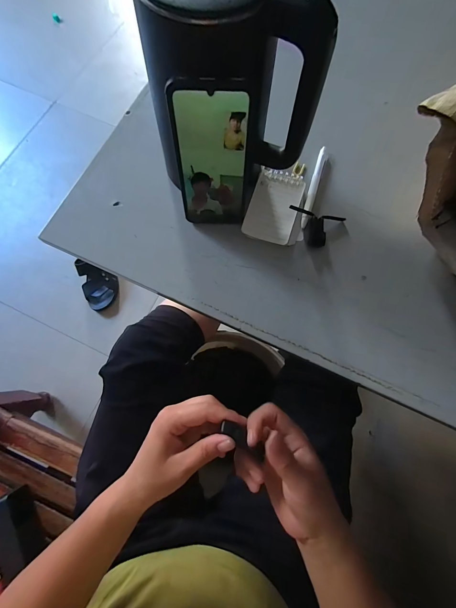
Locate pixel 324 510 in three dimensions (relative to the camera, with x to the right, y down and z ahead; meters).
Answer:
(0.082, 0.175, 0.235)

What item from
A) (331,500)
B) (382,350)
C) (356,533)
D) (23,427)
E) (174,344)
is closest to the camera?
(331,500)

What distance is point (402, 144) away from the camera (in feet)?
1.54

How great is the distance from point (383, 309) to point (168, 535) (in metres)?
0.41

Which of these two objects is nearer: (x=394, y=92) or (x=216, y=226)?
(x=216, y=226)

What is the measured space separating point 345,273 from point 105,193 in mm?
358

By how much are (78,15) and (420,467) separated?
2.41 meters

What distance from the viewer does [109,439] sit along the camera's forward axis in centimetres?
41.1

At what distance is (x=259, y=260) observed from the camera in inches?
14.98

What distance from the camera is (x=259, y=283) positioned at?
0.37 metres

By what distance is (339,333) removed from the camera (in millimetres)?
359

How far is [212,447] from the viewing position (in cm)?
24.8

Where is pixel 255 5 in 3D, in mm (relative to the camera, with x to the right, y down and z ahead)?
(21, -228, 213)

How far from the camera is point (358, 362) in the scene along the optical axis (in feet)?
1.15

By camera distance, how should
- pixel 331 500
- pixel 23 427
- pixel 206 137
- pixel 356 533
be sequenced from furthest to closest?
pixel 356 533, pixel 23 427, pixel 206 137, pixel 331 500

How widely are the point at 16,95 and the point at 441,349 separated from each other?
74.01 inches

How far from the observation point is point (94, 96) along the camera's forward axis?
128.1 centimetres

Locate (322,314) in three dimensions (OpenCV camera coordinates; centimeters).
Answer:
(12.3, 1.4, 36.2)

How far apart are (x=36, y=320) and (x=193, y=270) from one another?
0.84 meters

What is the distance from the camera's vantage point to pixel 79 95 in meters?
1.26

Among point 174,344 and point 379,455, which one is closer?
point 174,344

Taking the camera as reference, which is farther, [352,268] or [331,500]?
[352,268]

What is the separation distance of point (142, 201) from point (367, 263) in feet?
1.09
